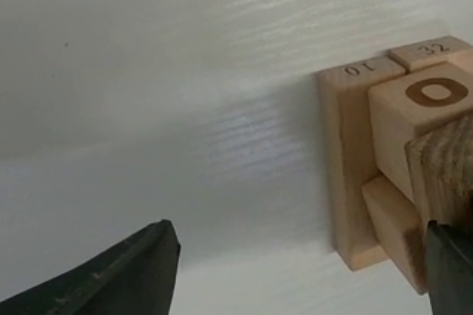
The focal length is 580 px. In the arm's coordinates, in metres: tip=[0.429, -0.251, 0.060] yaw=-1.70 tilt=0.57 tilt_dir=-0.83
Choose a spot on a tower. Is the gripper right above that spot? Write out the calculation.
Tower: pixel (466, 164)
Spot straight below the gripper: (246, 161)
Offset right in the image ≈ 0.038 m
Offset up in the image ≈ 0.020 m
Image right, in the arm's axes = (cos(yaw), sin(yaw)) = (cos(-1.70), sin(-1.70)) = (-0.129, -0.992)
Image up, in the arm's axes = (-sin(yaw), cos(yaw)) = (0.992, -0.129)
Move = offset right × image right + offset up × image up = 0.038 × (-0.129, -0.992) + 0.020 × (0.992, -0.129) = (0.015, -0.040) m
Target = tip + move = (0.429, -0.251) + (0.015, -0.040) = (0.444, -0.291) m
Length of the move = √(0.015² + (-0.040)²) = 0.043 m
Lined up (within 0.02 m)? 0.043 ≥ 0.02, so no
